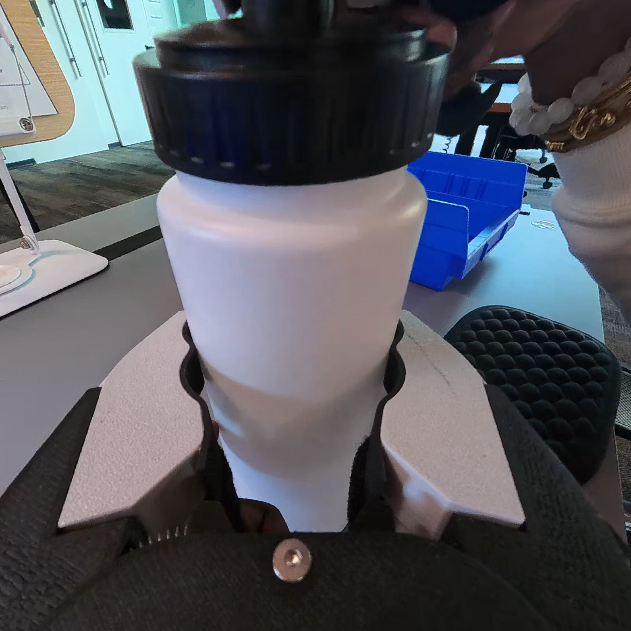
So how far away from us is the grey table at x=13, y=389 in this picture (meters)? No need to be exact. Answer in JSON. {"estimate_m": 0.25}
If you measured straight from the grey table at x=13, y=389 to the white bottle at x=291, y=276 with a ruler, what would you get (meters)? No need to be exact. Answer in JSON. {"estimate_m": 0.32}
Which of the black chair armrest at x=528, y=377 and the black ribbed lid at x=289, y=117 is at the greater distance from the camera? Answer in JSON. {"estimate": "black chair armrest"}
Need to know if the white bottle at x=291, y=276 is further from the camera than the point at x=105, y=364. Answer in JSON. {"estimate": false}
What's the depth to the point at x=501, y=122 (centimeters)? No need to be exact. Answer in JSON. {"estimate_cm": 191}
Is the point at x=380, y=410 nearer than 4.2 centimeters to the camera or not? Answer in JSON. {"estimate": false}
